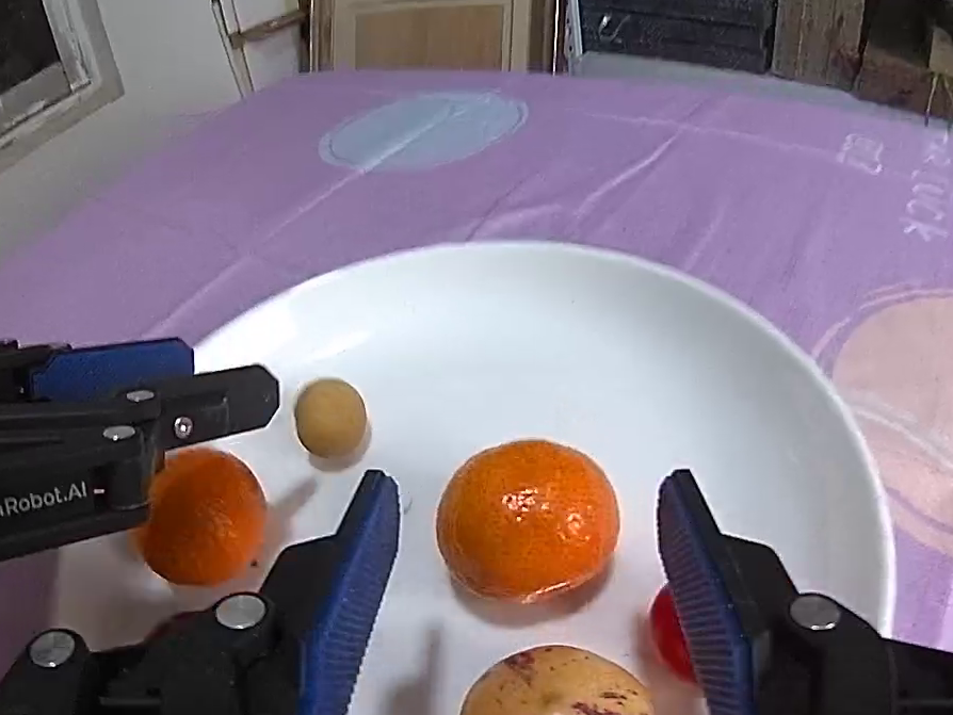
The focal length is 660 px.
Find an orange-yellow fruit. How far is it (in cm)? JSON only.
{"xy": [202, 535], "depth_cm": 16.9}
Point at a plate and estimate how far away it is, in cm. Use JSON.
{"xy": [468, 347], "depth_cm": 26.2}
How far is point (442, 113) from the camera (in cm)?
50.8
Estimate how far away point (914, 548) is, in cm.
18.0
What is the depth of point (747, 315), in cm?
22.0
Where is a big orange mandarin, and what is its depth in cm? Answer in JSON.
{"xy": [527, 520], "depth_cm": 15.3}
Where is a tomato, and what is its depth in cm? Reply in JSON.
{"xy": [657, 621], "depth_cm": 15.8}
